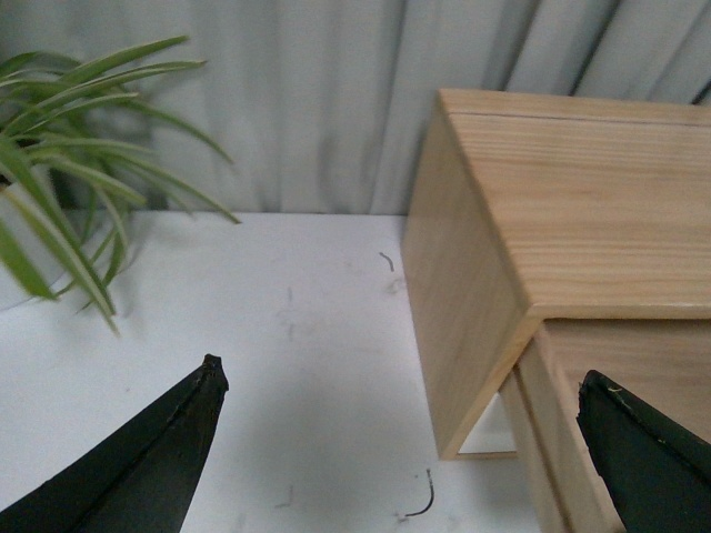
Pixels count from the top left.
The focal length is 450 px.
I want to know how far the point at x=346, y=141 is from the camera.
~490 millimeters

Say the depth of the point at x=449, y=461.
~376 millimeters

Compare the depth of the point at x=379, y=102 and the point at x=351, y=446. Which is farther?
The point at x=379, y=102

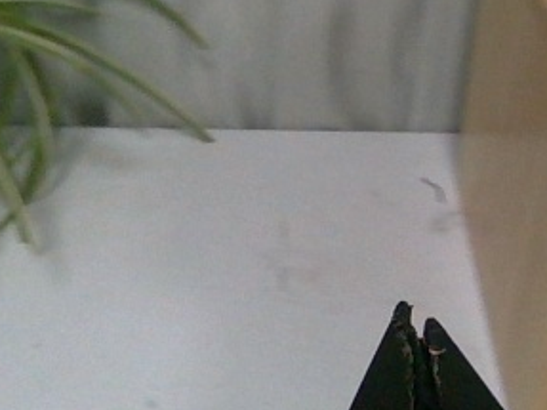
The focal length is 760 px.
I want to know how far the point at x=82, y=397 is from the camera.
~438 millimeters

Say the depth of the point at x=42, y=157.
~577 millimeters

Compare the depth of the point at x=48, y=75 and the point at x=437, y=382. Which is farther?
The point at x=48, y=75

